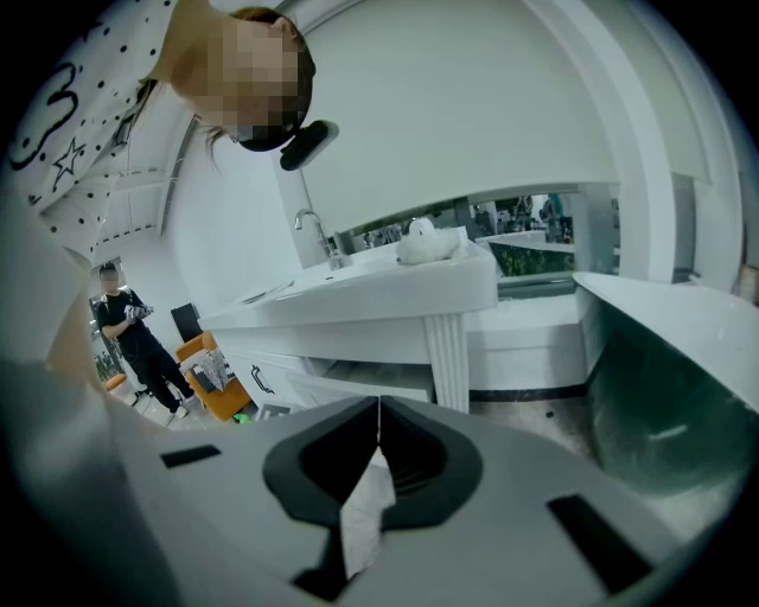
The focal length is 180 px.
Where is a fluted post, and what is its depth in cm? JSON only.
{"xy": [447, 356], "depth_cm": 21.2}
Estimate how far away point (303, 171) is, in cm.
86.6
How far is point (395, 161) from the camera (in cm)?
69.3
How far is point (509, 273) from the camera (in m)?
1.239
